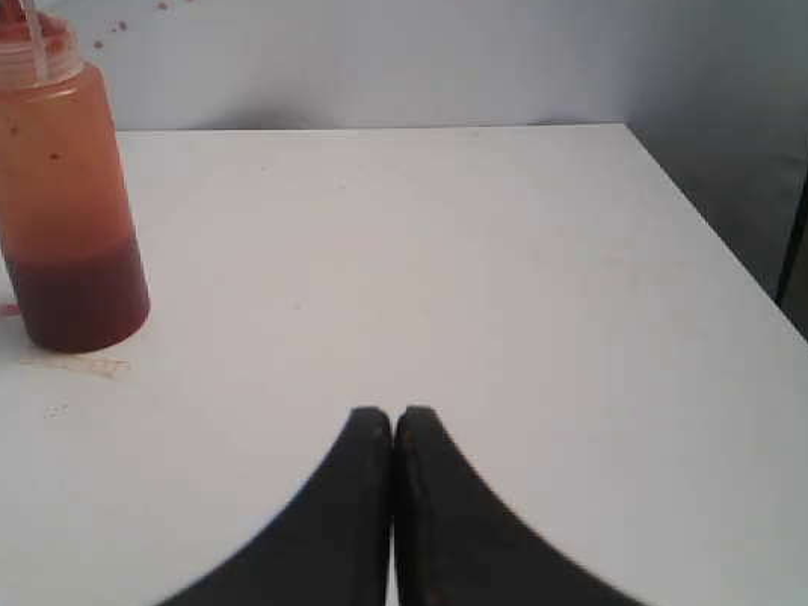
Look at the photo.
**Question:** If you were moving the red sauce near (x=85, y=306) instead, would you move it right or left, as the camera sees it, to put it dead centre?
**Answer:** Right.

**Question:** Compared with the spot now at the image centre, does the red sauce slip out of the picture later or earlier when the camera turns left?
**Answer:** Later.

**Question:** If the wrist turned the camera toward the bottle near (x=30, y=103), would it be turning right or left?
**Answer:** Left.

